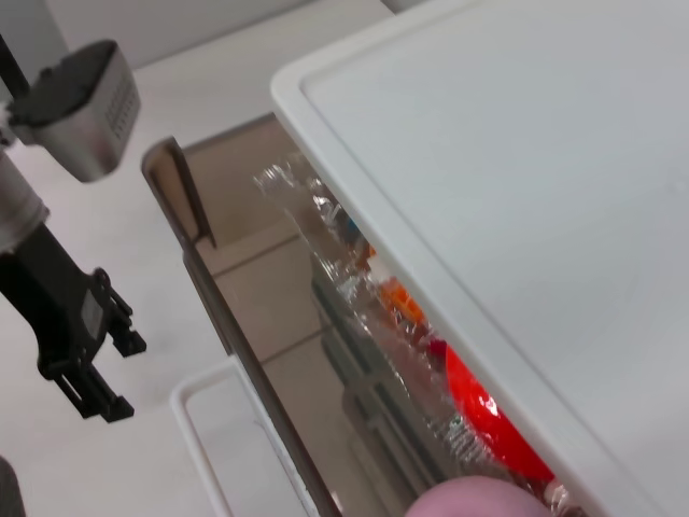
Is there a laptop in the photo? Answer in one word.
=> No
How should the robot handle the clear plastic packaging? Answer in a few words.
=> Grip it gently to avoid tearing
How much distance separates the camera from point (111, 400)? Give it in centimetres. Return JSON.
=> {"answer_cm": 46.2}
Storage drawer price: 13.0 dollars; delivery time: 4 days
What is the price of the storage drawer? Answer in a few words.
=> 13.0 dollars
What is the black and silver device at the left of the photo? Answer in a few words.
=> A robot arm with a gripper
